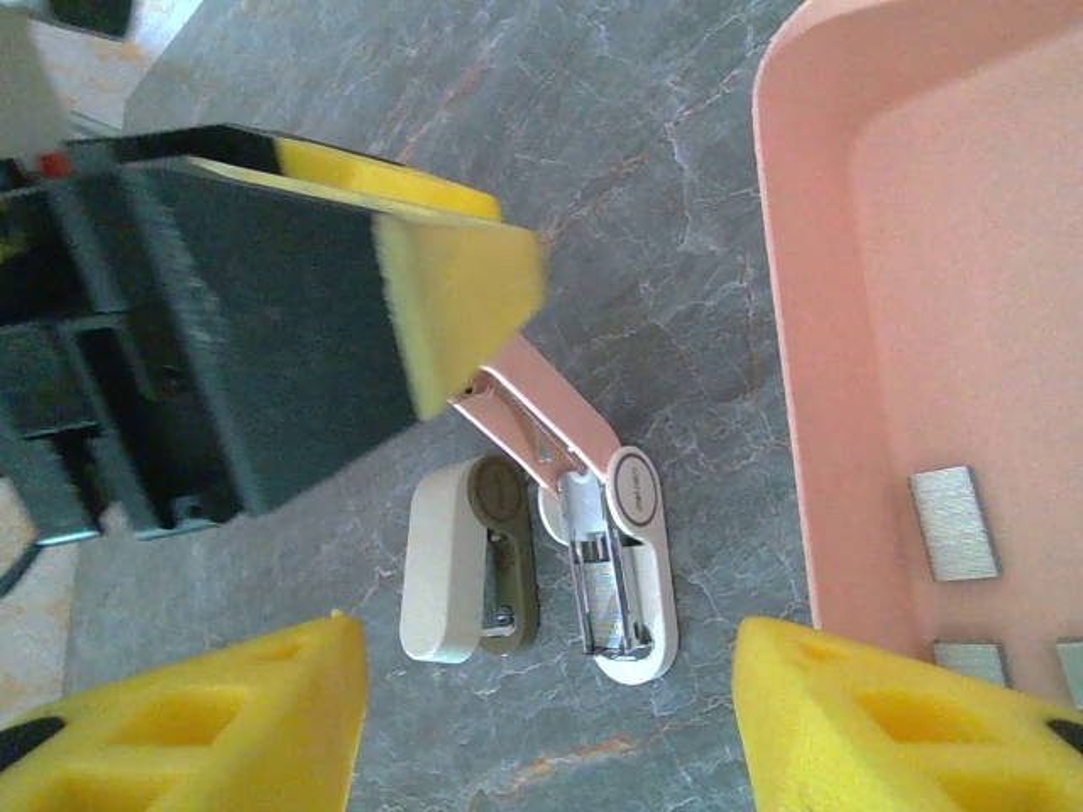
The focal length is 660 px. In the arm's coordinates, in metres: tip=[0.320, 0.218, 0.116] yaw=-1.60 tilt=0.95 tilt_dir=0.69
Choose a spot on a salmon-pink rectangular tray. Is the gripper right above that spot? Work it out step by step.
Salmon-pink rectangular tray: pixel (919, 122)
Where the gripper would land: (818, 601)
Gap right in the picture: about 0.036 m
Gap up in the picture: about 0.116 m
Picture right, in the arm's axes = (cos(yaw), sin(yaw)) = (cos(-1.60), sin(-1.60)) = (-0.029, -1.000)
Picture up, in the arm's axes = (-sin(yaw), cos(yaw)) = (1.000, -0.029)
Move = gap right * picture right + gap up * picture up = 0.036 * (-0.029, -1.000) + 0.116 * (1.000, -0.029) = (0.115, -0.039) m
Target = tip + move = (0.320, 0.218) + (0.115, -0.039) = (0.435, 0.179) m
Length of the move = sqrt(0.115^2 + (-0.039)^2) = 0.121 m
Lined up (within 0.02 m)? 0.121 >= 0.02, so no
